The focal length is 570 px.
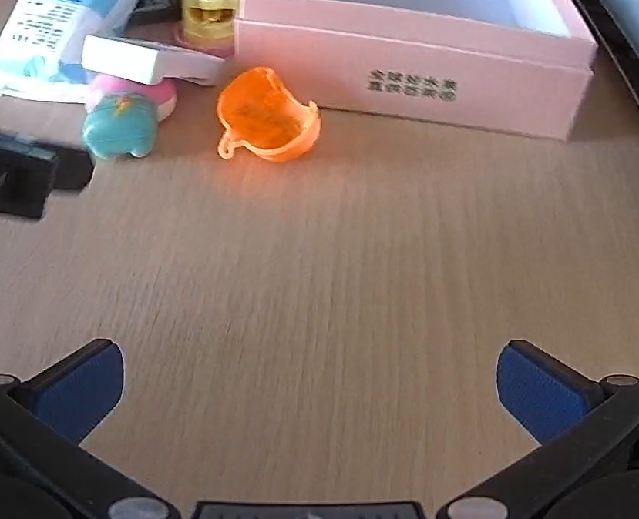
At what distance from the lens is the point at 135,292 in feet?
0.784

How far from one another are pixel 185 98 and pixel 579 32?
236 millimetres

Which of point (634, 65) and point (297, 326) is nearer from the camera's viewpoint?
point (297, 326)

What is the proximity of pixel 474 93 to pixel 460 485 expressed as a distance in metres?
0.210

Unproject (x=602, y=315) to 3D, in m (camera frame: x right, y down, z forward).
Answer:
(0.132, 0.028, 0.247)

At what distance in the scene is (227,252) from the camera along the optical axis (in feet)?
0.839

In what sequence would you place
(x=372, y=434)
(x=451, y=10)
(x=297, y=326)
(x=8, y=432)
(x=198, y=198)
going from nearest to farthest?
(x=8, y=432) → (x=372, y=434) → (x=297, y=326) → (x=198, y=198) → (x=451, y=10)

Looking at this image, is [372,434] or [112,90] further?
[112,90]

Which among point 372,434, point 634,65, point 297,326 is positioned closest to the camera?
point 372,434

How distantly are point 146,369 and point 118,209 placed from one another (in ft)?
0.291

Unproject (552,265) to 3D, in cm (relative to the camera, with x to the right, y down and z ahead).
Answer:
(11.3, 0.4, 26.4)

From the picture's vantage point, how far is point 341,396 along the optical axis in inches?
8.55

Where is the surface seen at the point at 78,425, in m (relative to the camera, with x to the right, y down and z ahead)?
(-0.046, 0.033, 0.102)

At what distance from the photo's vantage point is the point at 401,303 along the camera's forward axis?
246 mm

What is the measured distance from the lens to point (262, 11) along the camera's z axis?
0.924ft

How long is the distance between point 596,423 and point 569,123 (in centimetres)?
28.1

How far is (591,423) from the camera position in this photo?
7.7 cm

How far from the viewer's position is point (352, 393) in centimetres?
21.8

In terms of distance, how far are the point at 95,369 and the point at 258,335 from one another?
0.406 feet

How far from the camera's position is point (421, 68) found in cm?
29.7

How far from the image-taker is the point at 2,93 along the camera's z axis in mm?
319

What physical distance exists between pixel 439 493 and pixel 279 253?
0.125 m

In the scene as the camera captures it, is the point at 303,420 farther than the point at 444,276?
No
